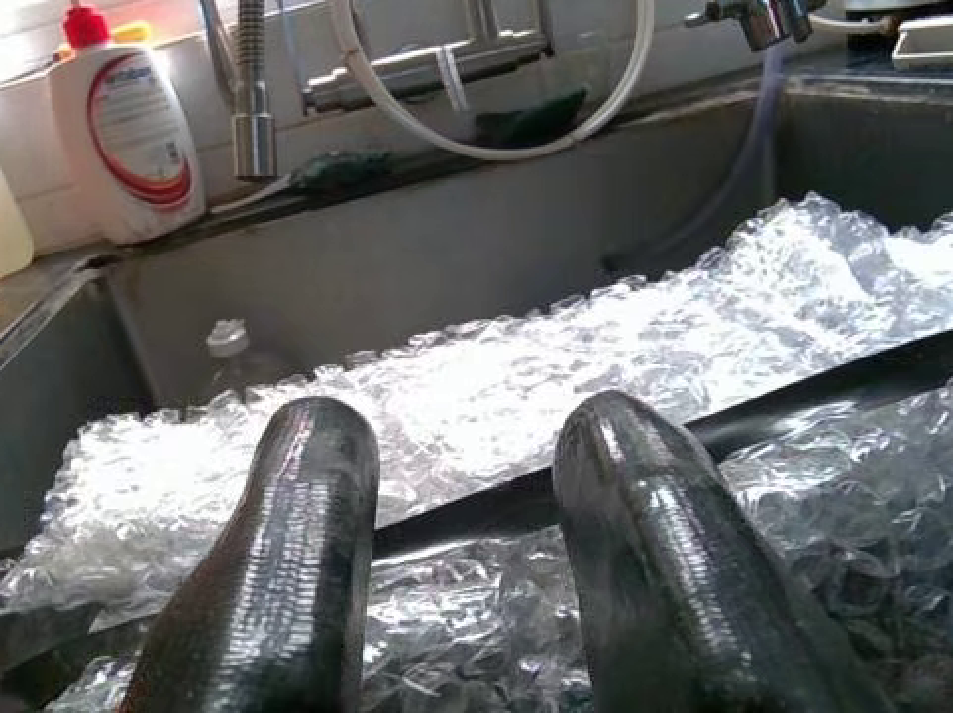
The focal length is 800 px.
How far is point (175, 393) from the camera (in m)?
0.611
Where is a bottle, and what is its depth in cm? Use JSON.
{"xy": [123, 133], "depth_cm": 54.9}
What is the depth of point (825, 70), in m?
0.538
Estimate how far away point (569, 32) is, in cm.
58.3
